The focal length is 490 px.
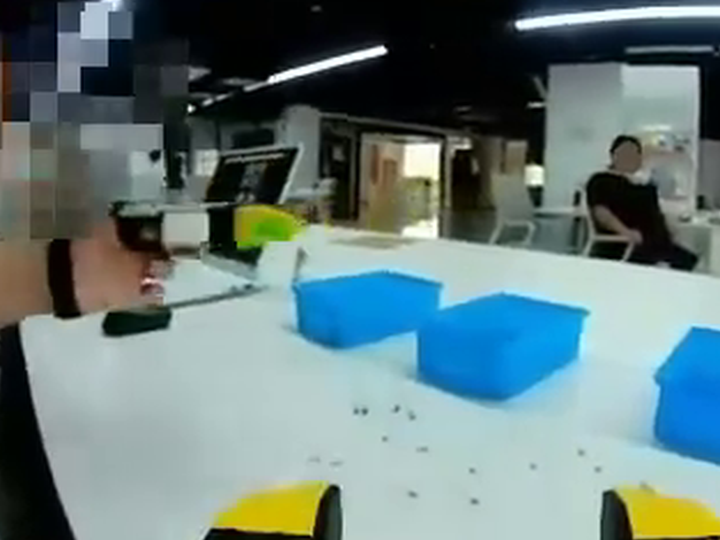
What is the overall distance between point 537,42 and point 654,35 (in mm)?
1172

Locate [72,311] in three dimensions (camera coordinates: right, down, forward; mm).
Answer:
(-226, 31, 328)

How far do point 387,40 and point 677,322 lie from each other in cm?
455.8

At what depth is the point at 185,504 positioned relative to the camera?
26.7cm

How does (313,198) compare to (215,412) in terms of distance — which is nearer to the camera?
(215,412)

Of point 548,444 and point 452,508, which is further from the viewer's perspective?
point 548,444

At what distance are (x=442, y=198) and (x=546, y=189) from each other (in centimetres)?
106.4

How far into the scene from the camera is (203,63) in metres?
4.76

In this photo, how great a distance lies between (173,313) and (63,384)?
26.7 cm

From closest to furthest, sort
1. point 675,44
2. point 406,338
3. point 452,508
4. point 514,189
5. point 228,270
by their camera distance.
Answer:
point 452,508
point 406,338
point 228,270
point 514,189
point 675,44

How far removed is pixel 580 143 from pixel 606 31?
1.18m

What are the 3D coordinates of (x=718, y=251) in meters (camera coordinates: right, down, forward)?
(3.067, -0.160, 3.363)

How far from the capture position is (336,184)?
4895mm

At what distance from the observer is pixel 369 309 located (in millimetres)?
559

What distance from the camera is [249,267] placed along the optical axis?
80.8cm

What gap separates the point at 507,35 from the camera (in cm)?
404.4

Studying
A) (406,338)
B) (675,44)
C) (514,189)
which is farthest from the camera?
(675,44)

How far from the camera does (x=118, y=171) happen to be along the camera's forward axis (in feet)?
1.04

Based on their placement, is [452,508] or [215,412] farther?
[215,412]

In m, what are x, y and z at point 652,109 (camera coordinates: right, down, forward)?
(2.410, -1.397, 3.403)

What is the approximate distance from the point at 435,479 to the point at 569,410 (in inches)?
5.93

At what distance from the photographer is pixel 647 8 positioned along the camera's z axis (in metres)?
2.75

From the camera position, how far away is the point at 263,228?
32.8 centimetres
